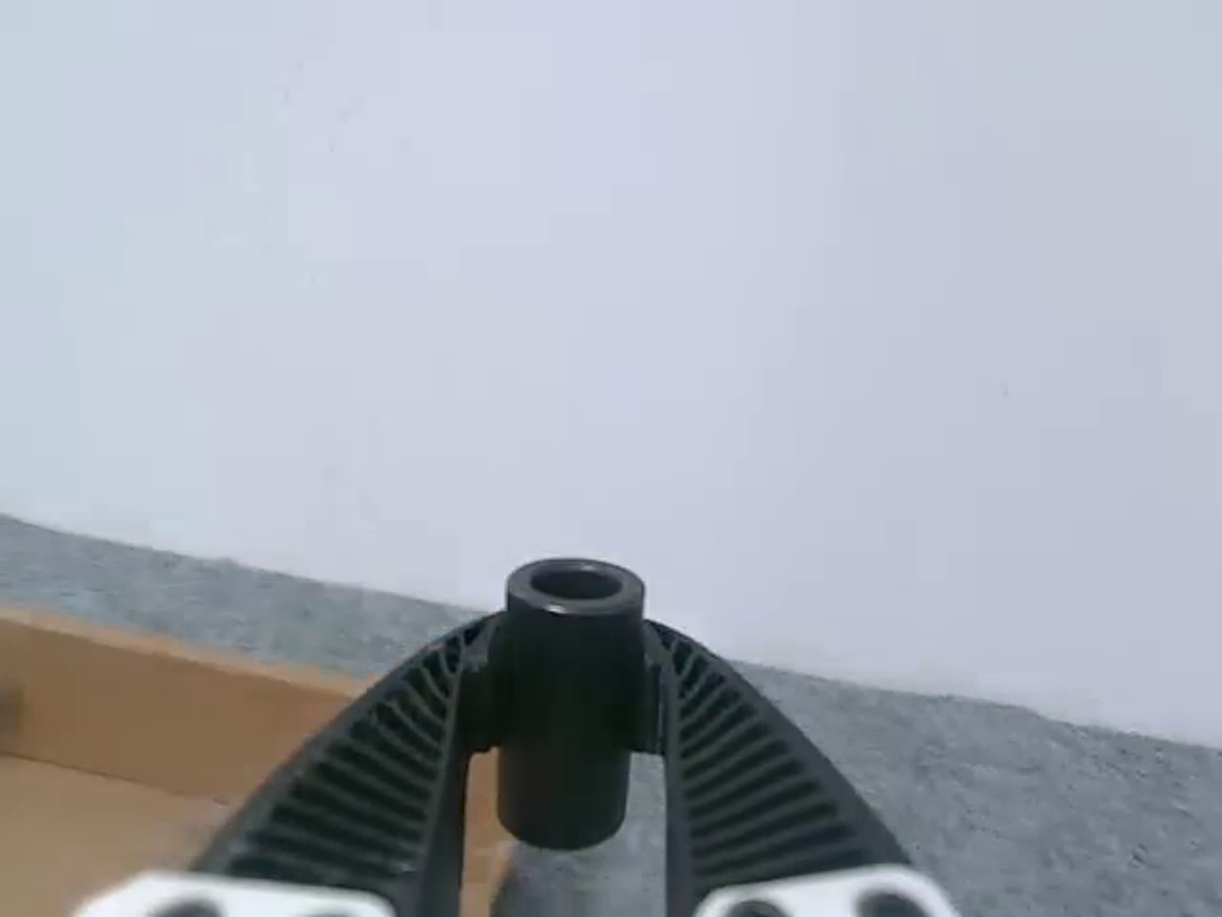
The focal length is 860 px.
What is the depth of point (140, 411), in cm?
34.3
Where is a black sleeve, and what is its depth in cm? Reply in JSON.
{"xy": [568, 690], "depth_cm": 11.2}
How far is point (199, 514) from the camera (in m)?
0.351
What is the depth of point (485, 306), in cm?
31.7
